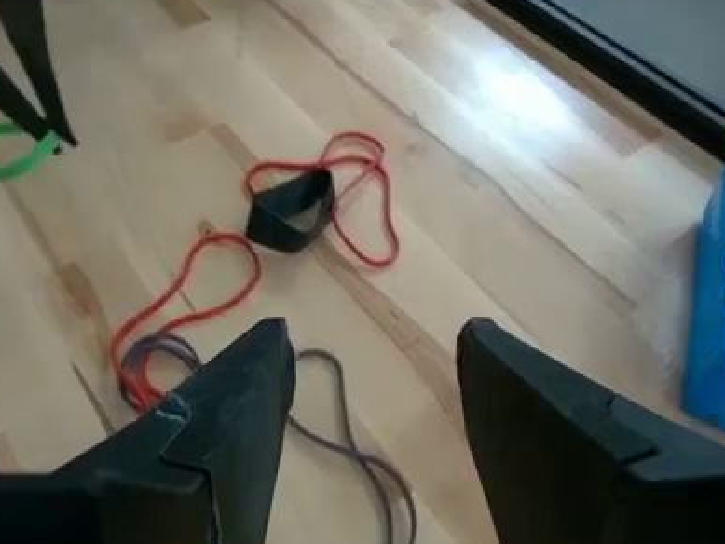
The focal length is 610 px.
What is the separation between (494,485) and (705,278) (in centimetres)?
24.0

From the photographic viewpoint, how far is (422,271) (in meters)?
0.299

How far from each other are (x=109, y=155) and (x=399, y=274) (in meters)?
0.172

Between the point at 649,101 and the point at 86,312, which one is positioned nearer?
the point at 86,312

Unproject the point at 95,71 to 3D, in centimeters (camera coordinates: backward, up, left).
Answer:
(-36.1, 12.4, 16.6)

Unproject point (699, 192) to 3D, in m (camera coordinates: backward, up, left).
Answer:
(-0.349, 0.045, -0.189)

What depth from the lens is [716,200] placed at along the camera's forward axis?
30.7cm

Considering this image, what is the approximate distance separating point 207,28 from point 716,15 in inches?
84.88

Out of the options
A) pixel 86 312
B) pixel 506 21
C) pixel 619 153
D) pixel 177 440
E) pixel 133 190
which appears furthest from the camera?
pixel 506 21

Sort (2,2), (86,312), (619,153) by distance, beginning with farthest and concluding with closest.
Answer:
1. (619,153)
2. (86,312)
3. (2,2)

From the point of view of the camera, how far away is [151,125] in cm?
33.9

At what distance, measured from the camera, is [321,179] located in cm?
30.9

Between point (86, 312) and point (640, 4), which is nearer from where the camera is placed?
point (86, 312)

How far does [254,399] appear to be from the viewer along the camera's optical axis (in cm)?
7.4

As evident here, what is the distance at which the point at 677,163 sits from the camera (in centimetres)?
36.1

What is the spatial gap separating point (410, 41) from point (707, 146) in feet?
0.638

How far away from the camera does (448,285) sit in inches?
11.64

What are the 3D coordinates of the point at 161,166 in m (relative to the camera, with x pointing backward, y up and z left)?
(-0.322, 0.057, 0.110)

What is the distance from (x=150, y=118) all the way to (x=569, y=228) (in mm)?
242

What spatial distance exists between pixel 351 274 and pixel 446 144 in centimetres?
10.9

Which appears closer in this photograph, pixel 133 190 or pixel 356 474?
pixel 356 474

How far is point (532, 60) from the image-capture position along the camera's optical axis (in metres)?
0.408

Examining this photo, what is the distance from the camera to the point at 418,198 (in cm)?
32.6
